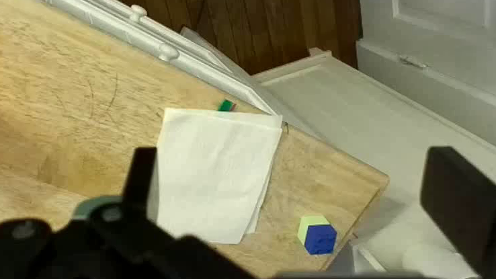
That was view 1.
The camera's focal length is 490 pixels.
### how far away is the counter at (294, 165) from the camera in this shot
The counter at (294, 165) lies at roughly 62.3 centimetres from the camera.

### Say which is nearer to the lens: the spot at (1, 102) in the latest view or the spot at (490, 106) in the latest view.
From the camera's viewpoint, the closer of the spot at (1, 102) in the latest view and the spot at (490, 106) in the latest view is the spot at (1, 102) in the latest view.

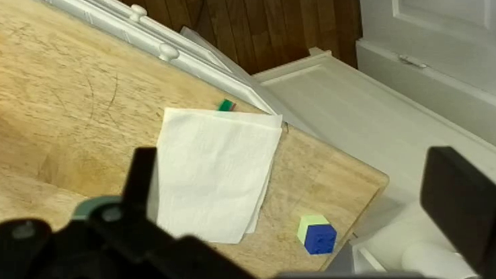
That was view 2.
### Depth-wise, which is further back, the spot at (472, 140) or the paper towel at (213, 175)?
Seen from the camera, of the spot at (472, 140) and the paper towel at (213, 175) the further one is the spot at (472, 140).

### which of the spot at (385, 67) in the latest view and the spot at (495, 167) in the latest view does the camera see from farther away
Between the spot at (385, 67) in the latest view and the spot at (495, 167) in the latest view, the more distant from the lens is the spot at (385, 67) in the latest view.

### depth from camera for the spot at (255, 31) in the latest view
As far as I can tell, the spot at (255, 31) in the latest view is 148.6 centimetres from the camera.

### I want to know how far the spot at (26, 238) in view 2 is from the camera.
The picture puts the spot at (26, 238) in view 2 at a depth of 10.2 centimetres.

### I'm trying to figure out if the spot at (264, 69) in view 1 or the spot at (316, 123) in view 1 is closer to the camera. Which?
Of the spot at (264, 69) in view 1 and the spot at (316, 123) in view 1, the one in front from the camera's view is the spot at (316, 123) in view 1.

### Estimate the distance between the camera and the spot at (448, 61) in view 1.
The picture puts the spot at (448, 61) in view 1 at a depth of 125.2 centimetres.

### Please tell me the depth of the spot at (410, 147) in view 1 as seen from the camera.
Along the camera's viewing axis, the spot at (410, 147) in view 1 is 108.8 centimetres out.

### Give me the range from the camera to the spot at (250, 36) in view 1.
The spot at (250, 36) in view 1 sits 148.9 centimetres from the camera.

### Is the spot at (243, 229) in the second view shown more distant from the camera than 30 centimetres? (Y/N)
Y.

